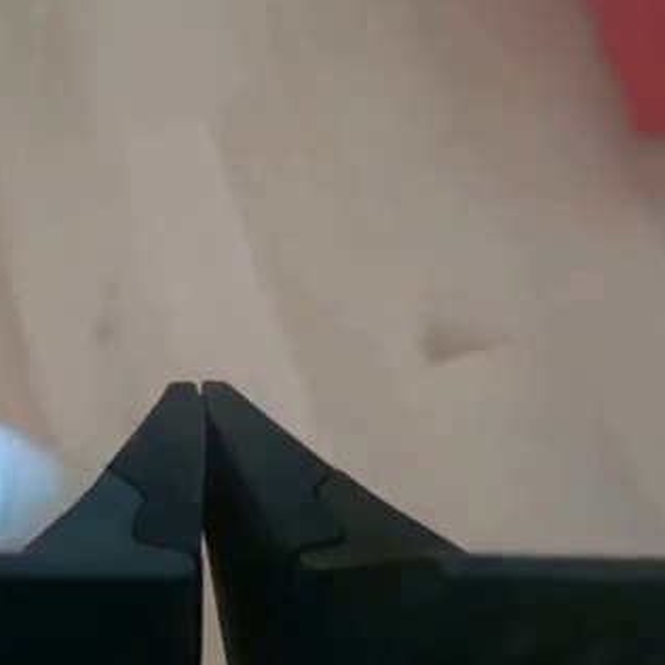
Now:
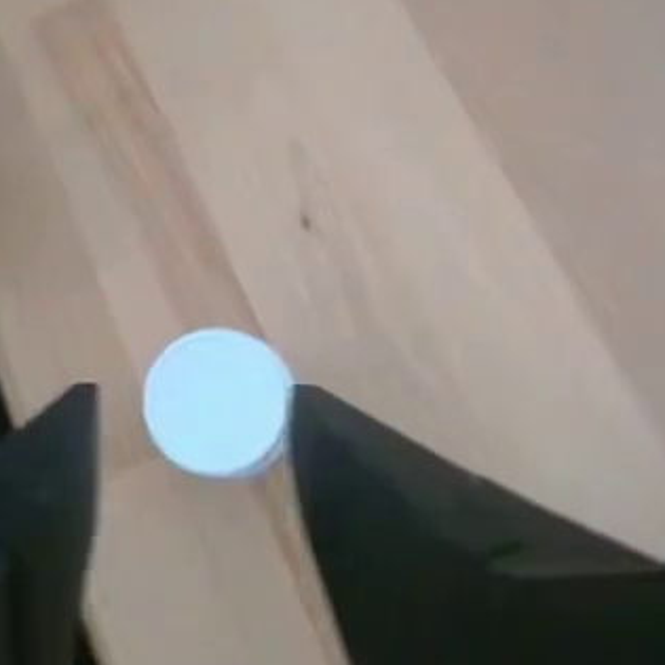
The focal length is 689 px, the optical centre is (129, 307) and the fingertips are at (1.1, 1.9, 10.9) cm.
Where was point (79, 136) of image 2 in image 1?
out of view
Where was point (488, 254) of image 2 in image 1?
[248, 386]
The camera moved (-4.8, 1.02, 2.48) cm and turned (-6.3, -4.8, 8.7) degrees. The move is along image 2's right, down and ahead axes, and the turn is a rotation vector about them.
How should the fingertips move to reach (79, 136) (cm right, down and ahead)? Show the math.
Match in image 1: out of view, so can't triangulate
Depth ~ 26.0 cm
Right of the camera = (x - centre x) * depth / focal length = (79 - 129) * 26.0 / 689 = -1.9 cm
Down from the camera = (y - centre y) * depth / focal length = (136 - 307) * 26.0 / 689 = -6.5 cm
From the fingertips = (right, down, depth) - fingertips = (-1.9, -6.5, 26.0) - (1.1, 1.9, 10.9) = (-3.0, -8.4, 15.1) cm
Between the fingers? no
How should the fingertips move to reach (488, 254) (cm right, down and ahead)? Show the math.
Match in image 1: (248, 386)
Lens distortion: small
Corrected for the turn = (248, 386) rotated by (6.3, 4.8, -8.7) degrees = (313, 287)
Parallax in x = 313 - 488 = -175 px
Pixels from centre = 313 - 129 = 184 px
Depth = (focal length * move right - pixels from centre * move ahead) / parallax = (689 * (-4.8) - 184 * 2.48) / (-175) = (-3307.2 - 456.32) / (-175) = -3763.52 / (-175) = 21.5 cm
Right of the camera = (x - centre x) * depth / focal length = (488 - 129) * 21.5 / 689 = 11.2 cm
Down from the camera = (y - centre y) * depth / focal length = (254 - 307) * 21.5 / 689 = -1.7 cm
From the fingertips = (right, down, depth) - fingertips = (11.2, -1.7, 21.5) - (1.1, 1.9, 10.9) = (10.1, -3.6, 10.6) cm
Between the fingers? no
